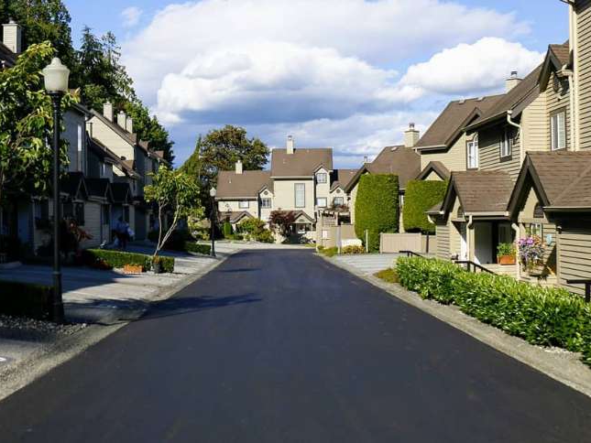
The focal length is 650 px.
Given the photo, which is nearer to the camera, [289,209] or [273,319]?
[273,319]

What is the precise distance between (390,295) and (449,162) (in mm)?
24167

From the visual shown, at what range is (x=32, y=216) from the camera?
29.8 meters

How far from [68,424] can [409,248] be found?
40891 mm

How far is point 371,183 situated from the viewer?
159 feet

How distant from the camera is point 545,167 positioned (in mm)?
17662

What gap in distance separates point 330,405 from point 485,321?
297 inches

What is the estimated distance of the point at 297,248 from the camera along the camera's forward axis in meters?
63.4

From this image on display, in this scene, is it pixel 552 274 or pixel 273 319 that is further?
pixel 552 274

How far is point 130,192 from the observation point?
5059 centimetres

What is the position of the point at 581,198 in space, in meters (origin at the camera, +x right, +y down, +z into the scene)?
(6.82, -0.56, 15.66)

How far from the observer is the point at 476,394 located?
8284 mm

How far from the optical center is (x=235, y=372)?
943 centimetres

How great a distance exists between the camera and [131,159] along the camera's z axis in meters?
58.5

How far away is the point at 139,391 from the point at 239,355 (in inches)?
100

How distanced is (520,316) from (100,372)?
24.7 ft

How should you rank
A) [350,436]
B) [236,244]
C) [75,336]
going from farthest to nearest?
[236,244] → [75,336] → [350,436]

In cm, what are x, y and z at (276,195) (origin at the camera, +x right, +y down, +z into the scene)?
(-235, -318, 7973)

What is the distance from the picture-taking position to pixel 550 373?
31.6 feet

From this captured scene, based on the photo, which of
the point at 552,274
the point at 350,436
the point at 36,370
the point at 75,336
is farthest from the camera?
the point at 552,274

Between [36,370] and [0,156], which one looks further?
[0,156]

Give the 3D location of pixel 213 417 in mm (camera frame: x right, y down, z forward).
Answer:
(-910, 2168, 7208)

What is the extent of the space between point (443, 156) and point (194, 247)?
719 inches
